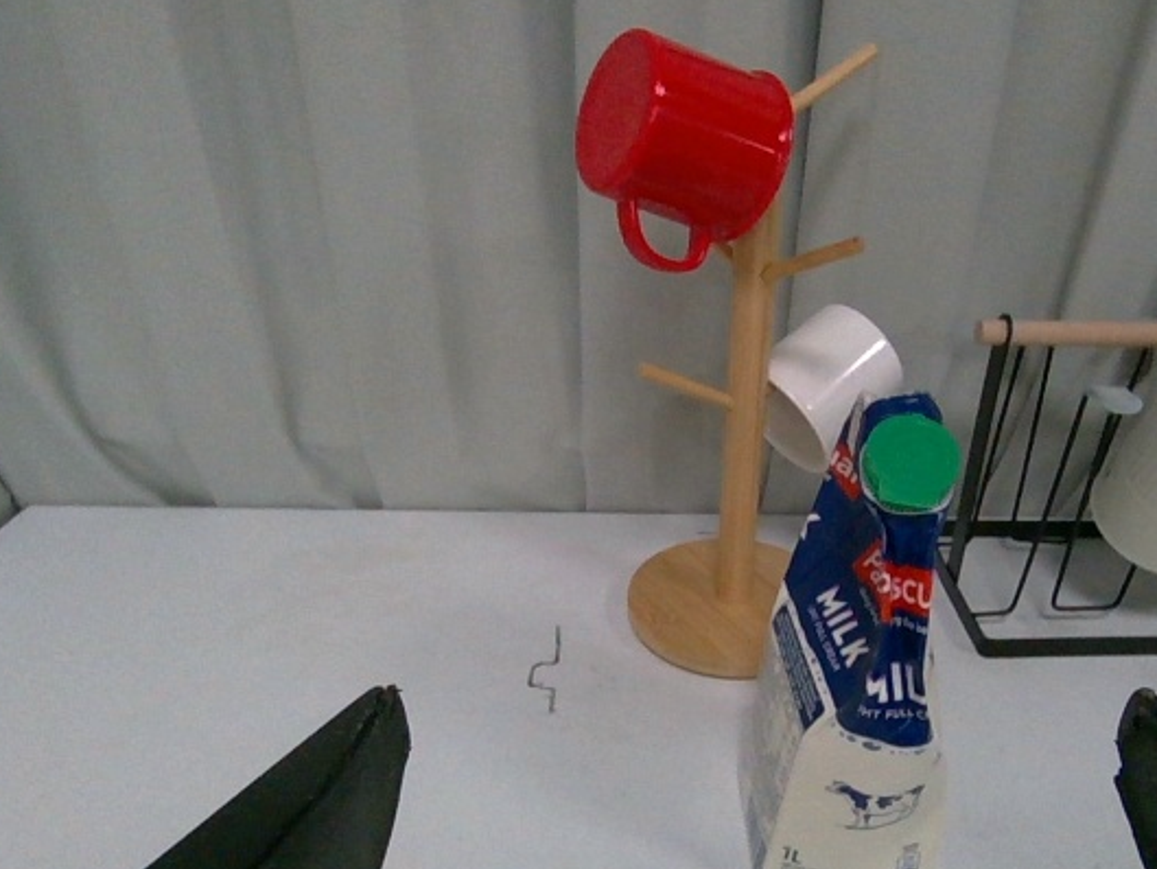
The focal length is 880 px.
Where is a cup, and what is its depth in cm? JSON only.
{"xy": [683, 136], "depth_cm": 35.0}
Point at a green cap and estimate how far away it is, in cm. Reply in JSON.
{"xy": [908, 454], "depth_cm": 28.1}
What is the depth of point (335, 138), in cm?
46.1
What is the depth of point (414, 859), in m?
0.384
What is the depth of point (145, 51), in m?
0.436
